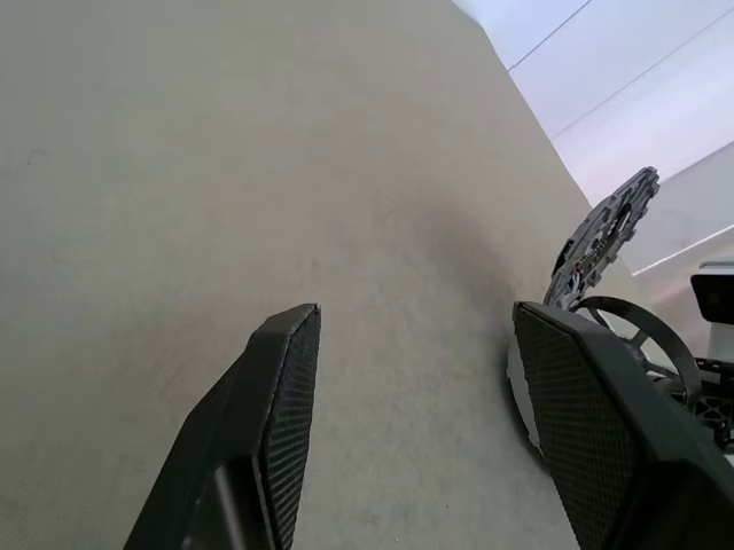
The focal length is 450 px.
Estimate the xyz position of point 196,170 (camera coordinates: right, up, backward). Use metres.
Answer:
(-0.062, 0.038, -0.160)

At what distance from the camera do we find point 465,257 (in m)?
0.26

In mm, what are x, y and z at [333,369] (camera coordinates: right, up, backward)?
(-13, -33, -158)

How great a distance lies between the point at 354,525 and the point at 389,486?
0.063 ft

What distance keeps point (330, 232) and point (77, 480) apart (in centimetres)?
12.6

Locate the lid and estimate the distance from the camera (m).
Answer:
(609, 236), 0.214 m

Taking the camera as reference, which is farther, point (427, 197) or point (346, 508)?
point (427, 197)

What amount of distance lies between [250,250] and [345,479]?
0.271 feet

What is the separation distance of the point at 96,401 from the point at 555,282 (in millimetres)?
179

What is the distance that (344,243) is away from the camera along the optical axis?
0.642ft

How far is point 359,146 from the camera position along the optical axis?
0.799 ft

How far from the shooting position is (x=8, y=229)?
0.359 feet

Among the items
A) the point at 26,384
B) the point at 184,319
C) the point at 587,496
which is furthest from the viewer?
the point at 184,319

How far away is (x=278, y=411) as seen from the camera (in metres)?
0.07

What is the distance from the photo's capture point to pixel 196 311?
134 mm

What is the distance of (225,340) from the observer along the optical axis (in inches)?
5.37

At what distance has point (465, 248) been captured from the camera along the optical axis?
0.869 ft

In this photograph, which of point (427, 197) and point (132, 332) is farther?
point (427, 197)
